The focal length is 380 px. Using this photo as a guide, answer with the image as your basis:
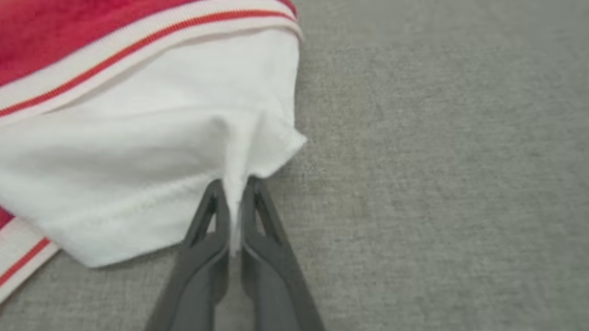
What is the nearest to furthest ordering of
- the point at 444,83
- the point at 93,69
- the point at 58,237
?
the point at 58,237
the point at 93,69
the point at 444,83

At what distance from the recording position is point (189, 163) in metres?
0.111

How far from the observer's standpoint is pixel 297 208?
12.1cm

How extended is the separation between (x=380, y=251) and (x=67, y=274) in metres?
0.093

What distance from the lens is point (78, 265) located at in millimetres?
107

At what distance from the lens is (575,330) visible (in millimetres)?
103

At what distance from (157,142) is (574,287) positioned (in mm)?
119

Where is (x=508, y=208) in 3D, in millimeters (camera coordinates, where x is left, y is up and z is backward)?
(-63, -13, -123)

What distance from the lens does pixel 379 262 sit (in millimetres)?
111

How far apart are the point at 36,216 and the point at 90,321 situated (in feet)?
0.121

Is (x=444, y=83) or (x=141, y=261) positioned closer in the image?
(x=141, y=261)

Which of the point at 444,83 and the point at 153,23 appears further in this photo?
the point at 444,83

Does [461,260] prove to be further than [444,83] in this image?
No

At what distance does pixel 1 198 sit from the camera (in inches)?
4.11

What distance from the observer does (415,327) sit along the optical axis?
0.331 feet

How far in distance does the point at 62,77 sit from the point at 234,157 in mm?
75

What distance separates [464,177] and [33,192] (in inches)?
5.37

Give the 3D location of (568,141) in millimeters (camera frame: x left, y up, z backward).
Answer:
(-92, 8, -141)

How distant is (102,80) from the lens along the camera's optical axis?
0.124 m

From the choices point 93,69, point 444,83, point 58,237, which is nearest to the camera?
point 58,237

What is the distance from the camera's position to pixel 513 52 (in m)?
0.173

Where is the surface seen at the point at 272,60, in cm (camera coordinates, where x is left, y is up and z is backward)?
(0.8, 3.8, -13.3)

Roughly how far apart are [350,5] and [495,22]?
0.068m
